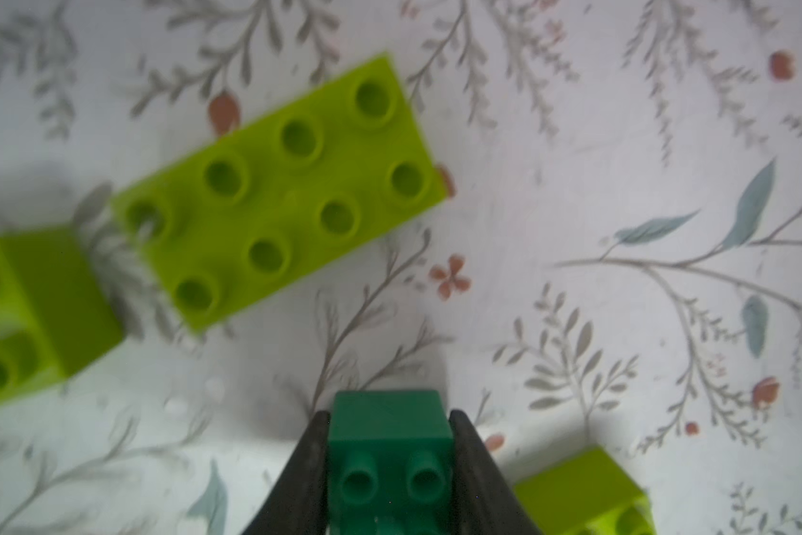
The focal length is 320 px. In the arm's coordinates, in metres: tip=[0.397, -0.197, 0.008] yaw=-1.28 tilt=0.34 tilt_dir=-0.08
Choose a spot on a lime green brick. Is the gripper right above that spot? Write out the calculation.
Lime green brick: pixel (38, 324)
Going straight down, the gripper lands at: (394, 426)
Error right in the picture: about -0.076 m
Error up in the picture: about 0.039 m
Picture right, in the arm's axes = (cos(yaw), sin(yaw)) = (cos(-1.28), sin(-1.28)) = (0.287, -0.958)
Picture up, in the arm's axes = (-sin(yaw), cos(yaw)) = (0.958, 0.287)
Move = error right * picture right + error up * picture up = -0.076 * (0.287, -0.958) + 0.039 * (0.958, 0.287) = (0.016, 0.084) m
New position = tip + move = (0.397, -0.197) + (0.016, 0.084) = (0.413, -0.113) m
Length of the move = sqrt(0.016^2 + 0.084^2) = 0.086 m
Lined up (within 0.02 m)? 0.086 >= 0.02, so no
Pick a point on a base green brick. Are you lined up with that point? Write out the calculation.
Base green brick: pixel (389, 440)
Going straight down, the gripper lands at: (394, 426)
Error right in the picture: about -0.004 m
Error up in the picture: about 0.013 m (as if seen from straight overhead; perspective puts the point's pixel below the landing spot)
Picture right, in the arm's axes = (cos(yaw), sin(yaw)) = (cos(-1.28), sin(-1.28)) = (0.287, -0.958)
Picture up, in the arm's axes = (-sin(yaw), cos(yaw)) = (0.958, 0.287)
Move = error right * picture right + error up * picture up = -0.004 * (0.287, -0.958) + 0.013 * (0.958, 0.287) = (0.011, 0.008) m
New position = tip + move = (0.397, -0.197) + (0.011, 0.008) = (0.408, -0.189) m
Length of the move = sqrt(0.011^2 + 0.008^2) = 0.014 m
Lined up (within 0.02 m)? 0.014 < 0.02, so yes
